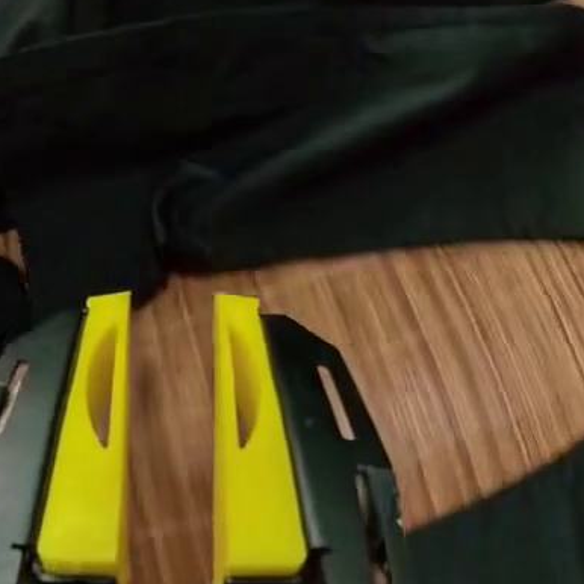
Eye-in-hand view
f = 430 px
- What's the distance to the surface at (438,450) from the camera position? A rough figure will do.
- 24 centimetres
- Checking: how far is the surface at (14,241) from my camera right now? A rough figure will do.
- 27 centimetres
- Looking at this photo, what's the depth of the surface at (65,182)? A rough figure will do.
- 28 centimetres
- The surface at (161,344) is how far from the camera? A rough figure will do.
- 26 centimetres
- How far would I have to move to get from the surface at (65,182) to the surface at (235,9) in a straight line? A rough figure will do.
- 18 centimetres
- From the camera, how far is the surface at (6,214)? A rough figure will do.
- 27 centimetres
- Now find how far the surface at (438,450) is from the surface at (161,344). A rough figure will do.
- 18 centimetres
